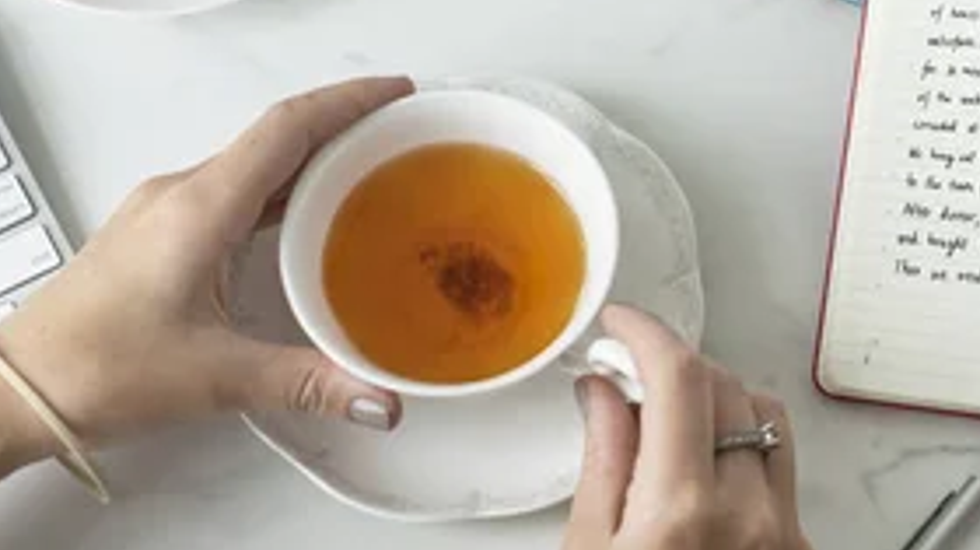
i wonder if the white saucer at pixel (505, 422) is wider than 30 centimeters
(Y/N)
N.
